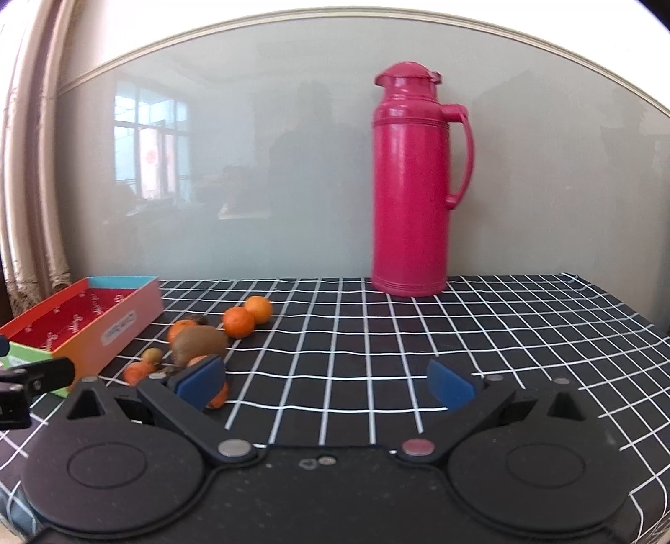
1. I want to know how far the spot at pixel [525, 369] is from the camera. Give it in millimetres. Leave out the unit.
281
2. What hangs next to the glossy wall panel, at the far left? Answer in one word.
Curtain
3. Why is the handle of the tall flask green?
It's pink, not green.
4. Find the distance between the kiwi seen at [199, 343] and the spot at pixel [339, 328]. Give it in millimetres. Leave out the unit.
181
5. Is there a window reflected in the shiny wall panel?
Yes, a window is reflected on the left side of the panel.
6. Tell me if the kiwi seen at [199, 343] is beyond 200 millimeters from the camera. Reply YES or NO.
YES.
